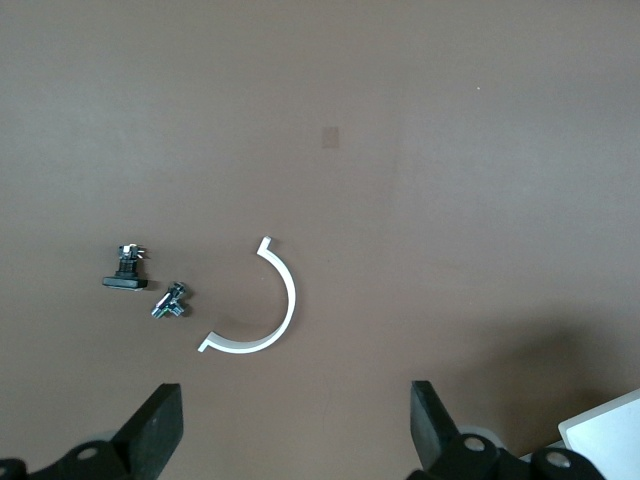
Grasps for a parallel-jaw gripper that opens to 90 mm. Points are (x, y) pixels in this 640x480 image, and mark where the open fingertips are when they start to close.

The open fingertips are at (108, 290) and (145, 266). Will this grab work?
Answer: Yes

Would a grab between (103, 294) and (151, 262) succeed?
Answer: Yes

